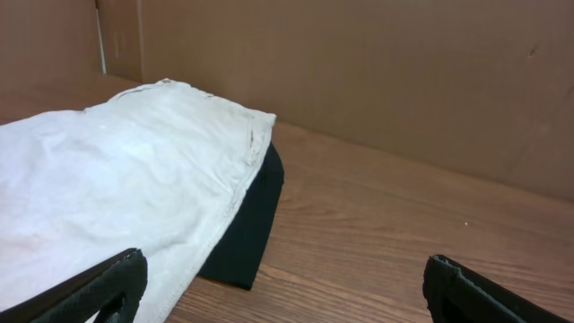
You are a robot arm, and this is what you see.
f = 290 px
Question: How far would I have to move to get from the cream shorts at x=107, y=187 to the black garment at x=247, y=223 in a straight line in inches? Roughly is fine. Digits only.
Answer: 6

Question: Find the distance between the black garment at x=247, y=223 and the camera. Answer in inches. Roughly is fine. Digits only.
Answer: 13

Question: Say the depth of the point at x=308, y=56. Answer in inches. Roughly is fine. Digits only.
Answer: 21

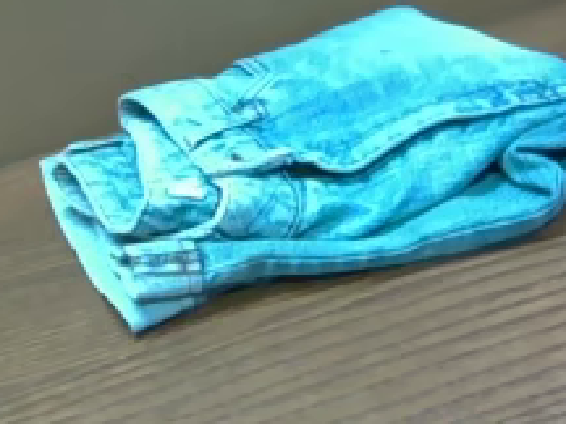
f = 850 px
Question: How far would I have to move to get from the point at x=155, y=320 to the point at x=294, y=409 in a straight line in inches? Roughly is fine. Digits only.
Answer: 4

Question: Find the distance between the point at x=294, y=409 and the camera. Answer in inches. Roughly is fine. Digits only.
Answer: 14

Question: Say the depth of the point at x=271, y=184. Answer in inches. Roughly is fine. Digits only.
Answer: 17

